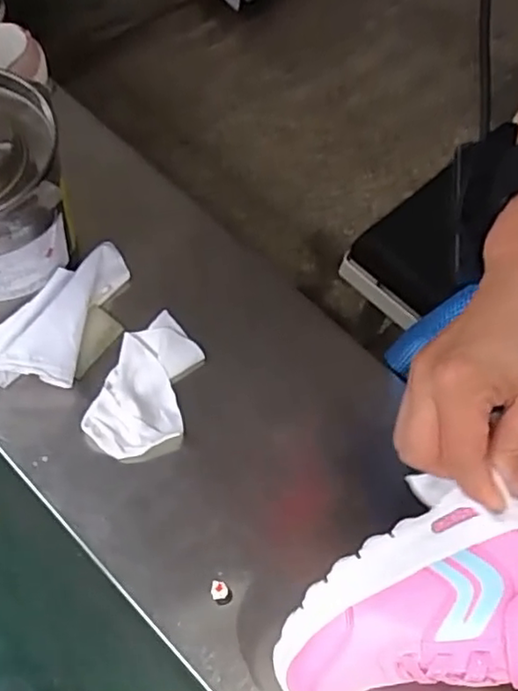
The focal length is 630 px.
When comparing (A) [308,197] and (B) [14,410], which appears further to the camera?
(A) [308,197]

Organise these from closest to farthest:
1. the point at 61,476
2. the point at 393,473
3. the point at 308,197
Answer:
the point at 61,476
the point at 393,473
the point at 308,197

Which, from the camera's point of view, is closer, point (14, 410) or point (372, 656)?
point (372, 656)

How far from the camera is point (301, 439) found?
486 millimetres

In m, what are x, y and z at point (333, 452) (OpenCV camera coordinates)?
(0.056, 0.086, 0.488)

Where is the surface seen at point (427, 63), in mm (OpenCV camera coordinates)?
(394, -652, 1835)

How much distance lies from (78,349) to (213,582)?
205 mm

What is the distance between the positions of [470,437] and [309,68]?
1665 millimetres

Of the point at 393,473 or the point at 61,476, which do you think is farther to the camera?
the point at 393,473

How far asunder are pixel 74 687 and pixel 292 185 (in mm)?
1386

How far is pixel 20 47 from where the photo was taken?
617mm

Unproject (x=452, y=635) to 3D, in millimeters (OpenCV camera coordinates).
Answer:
(98, 148, 309)

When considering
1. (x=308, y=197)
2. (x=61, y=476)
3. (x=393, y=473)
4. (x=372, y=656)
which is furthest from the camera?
(x=308, y=197)

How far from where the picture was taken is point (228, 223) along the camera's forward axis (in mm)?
1506

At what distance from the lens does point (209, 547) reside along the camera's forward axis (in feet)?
1.375

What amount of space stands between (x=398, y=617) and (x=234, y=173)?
1413 mm

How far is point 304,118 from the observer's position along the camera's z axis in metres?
1.721

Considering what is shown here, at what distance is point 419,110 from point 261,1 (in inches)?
19.02

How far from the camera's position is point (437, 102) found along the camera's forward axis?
1781 millimetres

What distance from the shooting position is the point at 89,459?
0.443m

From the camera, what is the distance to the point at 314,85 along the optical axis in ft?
5.848

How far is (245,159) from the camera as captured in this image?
5.416 feet

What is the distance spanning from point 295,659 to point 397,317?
541 mm
